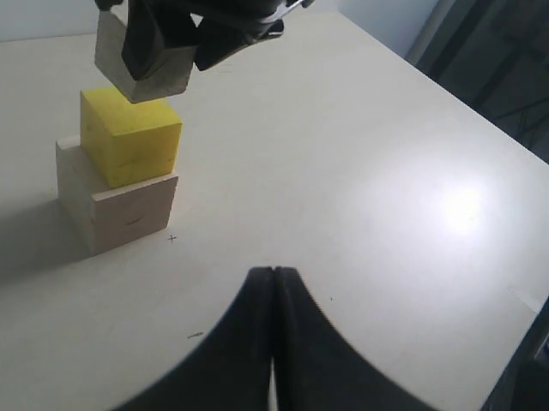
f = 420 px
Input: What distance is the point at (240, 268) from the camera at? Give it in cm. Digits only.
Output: 43.6
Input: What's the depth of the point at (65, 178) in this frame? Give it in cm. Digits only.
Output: 38.3
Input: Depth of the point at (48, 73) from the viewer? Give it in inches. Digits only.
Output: 21.9
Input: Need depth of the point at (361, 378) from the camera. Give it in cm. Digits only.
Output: 6.7
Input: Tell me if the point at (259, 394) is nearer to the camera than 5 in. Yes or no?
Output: Yes.
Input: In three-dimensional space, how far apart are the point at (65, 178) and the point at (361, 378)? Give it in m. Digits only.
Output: 0.376
